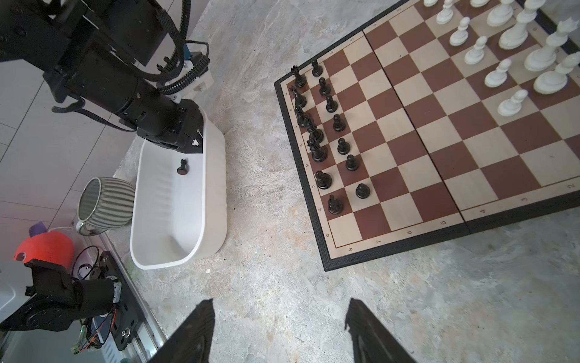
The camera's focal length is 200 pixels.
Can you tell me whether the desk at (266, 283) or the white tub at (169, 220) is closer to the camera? desk
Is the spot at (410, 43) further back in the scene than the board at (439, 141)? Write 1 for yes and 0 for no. 1
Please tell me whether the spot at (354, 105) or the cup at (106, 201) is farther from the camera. cup at (106, 201)
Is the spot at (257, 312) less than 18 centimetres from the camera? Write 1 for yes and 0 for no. 0
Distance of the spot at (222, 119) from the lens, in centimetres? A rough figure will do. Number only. 41
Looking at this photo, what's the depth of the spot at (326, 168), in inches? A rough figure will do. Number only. 11
